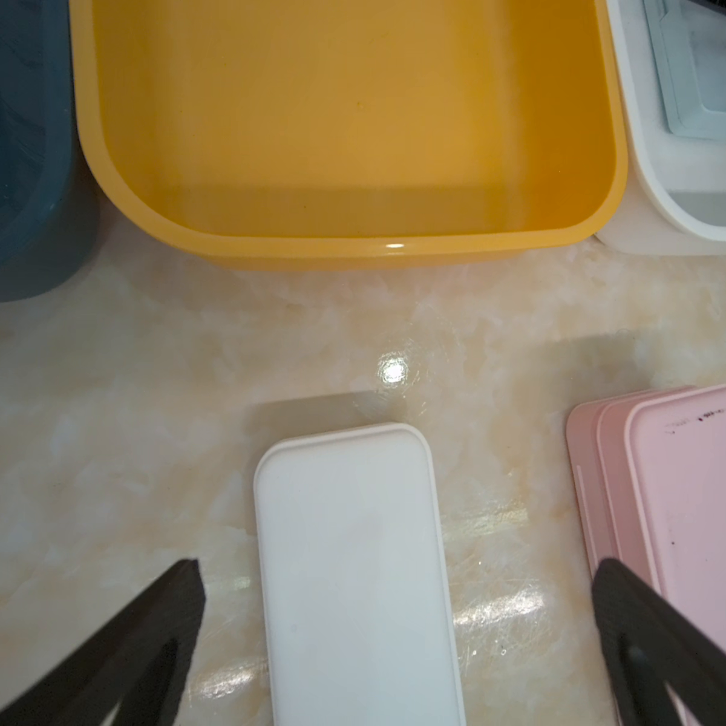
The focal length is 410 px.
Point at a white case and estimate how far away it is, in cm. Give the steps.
Position in the image: (353, 566)
Edge pixels: (262, 591), (447, 572)
Size in pixels = sqrt((447 - 262)^2 + (591 - 572)^2) = 186 px
True size: about 8.8 cm
Depth = focal length * true size / size in pixels = 410 * 8.8 / 186 = 19.4 cm
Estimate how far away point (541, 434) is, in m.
0.260
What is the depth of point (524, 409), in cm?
25.9
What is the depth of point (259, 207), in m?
0.230
